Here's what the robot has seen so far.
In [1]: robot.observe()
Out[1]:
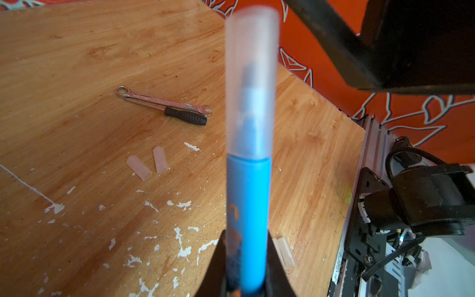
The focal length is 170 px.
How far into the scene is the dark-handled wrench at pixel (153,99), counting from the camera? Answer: The depth of the dark-handled wrench at pixel (153,99) is 0.305 metres.
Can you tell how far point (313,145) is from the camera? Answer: The camera depth at point (313,145) is 0.380 metres.
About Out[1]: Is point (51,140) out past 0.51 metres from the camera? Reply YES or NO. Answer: NO
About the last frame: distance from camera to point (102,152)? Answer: Point (102,152) sits 0.241 metres from the camera.
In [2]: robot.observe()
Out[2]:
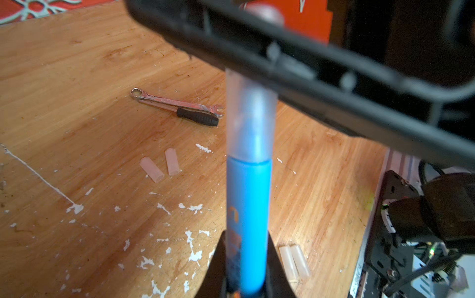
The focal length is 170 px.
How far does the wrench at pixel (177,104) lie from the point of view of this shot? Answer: Along the camera's viewing axis, the wrench at pixel (177,104) is 0.309 metres out.
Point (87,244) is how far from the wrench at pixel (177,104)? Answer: The direct distance between the wrench at pixel (177,104) and point (87,244) works out to 0.220 metres.
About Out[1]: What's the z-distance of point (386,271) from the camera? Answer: The range from the camera to point (386,271) is 0.285 metres.
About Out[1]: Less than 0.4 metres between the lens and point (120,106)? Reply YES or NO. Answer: YES
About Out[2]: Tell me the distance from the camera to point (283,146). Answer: From the lens, point (283,146) is about 0.326 metres away.
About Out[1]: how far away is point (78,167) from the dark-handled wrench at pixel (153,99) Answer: As the crow flies, the dark-handled wrench at pixel (153,99) to point (78,167) is 0.145 metres.
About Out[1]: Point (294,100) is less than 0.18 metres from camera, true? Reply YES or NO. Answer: NO
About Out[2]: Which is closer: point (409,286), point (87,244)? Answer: Looking at point (409,286) and point (87,244), what sits nearer the lens is point (87,244).
